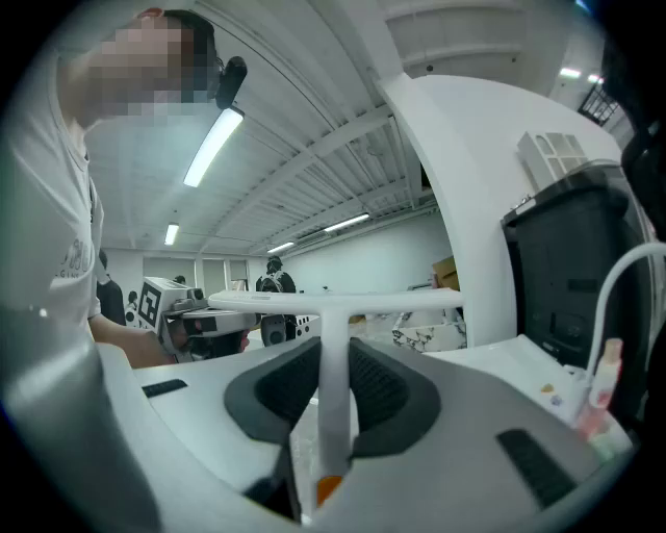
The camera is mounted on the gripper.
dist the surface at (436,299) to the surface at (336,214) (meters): 3.5
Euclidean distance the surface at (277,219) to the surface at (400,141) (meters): 2.9
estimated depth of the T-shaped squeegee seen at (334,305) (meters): 0.1
